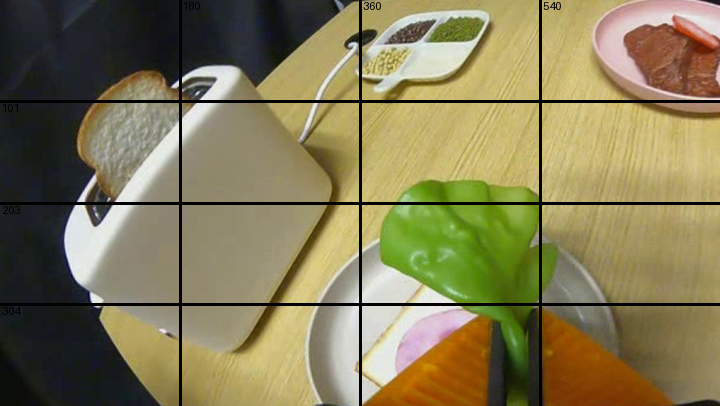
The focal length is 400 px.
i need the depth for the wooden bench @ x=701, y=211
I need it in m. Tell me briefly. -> I'd estimate 0.204 meters.
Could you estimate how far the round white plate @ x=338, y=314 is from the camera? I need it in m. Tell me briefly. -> It's 0.275 meters away.
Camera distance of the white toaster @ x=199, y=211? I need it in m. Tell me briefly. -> Roughly 0.257 meters.
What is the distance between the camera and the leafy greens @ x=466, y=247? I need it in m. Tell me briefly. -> That's 0.139 meters.
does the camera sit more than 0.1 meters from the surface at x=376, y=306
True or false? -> True
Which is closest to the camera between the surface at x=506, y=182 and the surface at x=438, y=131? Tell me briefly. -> The closer one is the surface at x=506, y=182.
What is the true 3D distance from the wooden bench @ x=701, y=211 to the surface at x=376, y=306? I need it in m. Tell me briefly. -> Just about 0.247 meters.
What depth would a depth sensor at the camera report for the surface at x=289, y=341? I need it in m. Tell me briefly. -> That's 0.307 meters.
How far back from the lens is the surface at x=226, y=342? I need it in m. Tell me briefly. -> 0.291 meters, roughly.
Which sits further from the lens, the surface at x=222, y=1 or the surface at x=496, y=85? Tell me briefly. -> The surface at x=222, y=1 is further.
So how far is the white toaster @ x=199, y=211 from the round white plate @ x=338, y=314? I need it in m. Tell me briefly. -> Close to 0.123 meters.
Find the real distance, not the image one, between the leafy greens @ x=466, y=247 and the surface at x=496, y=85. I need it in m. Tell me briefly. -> My estimate is 0.310 meters.
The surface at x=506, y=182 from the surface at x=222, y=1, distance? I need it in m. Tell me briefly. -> About 0.892 meters apart.
